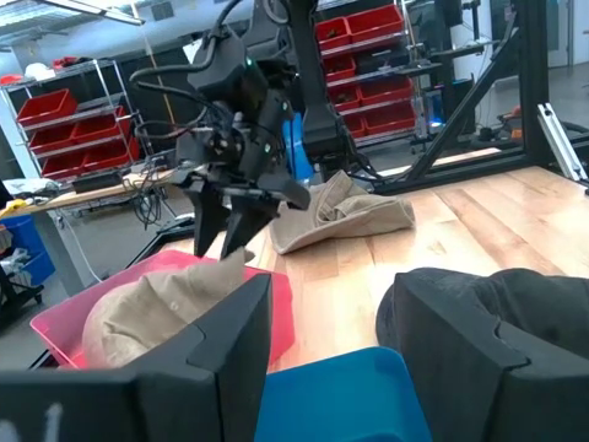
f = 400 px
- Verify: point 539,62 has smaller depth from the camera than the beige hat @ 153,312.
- No.
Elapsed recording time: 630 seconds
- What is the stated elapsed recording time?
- 630 seconds
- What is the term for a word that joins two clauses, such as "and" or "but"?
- Such a word is called a conjunction.
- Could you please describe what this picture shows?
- A black robotic arm reaches toward a beige fabric item in a pink bin on a wooden table, with shelves of red bins in the background.
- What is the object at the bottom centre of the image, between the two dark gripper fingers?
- It is a blue plastic container.
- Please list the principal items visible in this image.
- Robot arm, fabric items, pink bin, blue container, wooden table, shelving, red bins
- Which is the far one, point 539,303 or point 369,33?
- Point 369,33.
